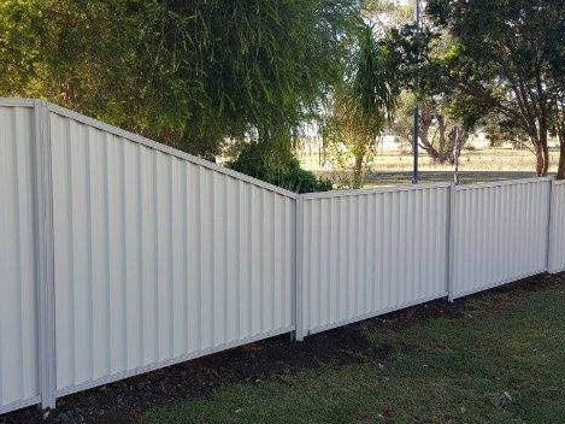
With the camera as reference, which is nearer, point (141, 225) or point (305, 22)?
point (141, 225)

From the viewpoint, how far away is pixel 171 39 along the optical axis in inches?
253

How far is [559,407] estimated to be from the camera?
4.85m

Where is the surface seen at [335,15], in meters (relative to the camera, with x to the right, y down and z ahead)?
(0.58, -2.16, 7.66)

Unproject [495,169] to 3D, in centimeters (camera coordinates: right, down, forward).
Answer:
(1391, -280, 4637)

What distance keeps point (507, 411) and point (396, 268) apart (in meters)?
2.39

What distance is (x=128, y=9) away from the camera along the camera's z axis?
6.28 m

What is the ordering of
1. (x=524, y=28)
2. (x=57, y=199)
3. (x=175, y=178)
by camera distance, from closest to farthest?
(x=57, y=199) < (x=175, y=178) < (x=524, y=28)

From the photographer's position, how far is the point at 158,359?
4.83 metres

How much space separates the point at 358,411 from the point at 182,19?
3.74 meters

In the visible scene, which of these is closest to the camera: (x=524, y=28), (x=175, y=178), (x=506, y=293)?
(x=175, y=178)

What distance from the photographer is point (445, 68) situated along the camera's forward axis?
45.5 ft

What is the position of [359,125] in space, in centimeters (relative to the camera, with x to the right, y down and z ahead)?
(138, -155, 1259)

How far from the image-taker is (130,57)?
641 centimetres

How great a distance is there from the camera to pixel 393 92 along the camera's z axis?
13940 mm

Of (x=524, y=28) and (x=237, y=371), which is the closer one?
(x=237, y=371)

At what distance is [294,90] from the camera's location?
7150mm

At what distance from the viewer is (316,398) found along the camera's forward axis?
4861 millimetres

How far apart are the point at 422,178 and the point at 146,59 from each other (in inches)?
1010

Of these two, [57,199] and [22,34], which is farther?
[22,34]

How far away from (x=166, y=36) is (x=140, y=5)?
364mm

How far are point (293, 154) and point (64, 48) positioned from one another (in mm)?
3629

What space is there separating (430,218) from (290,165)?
3027 mm
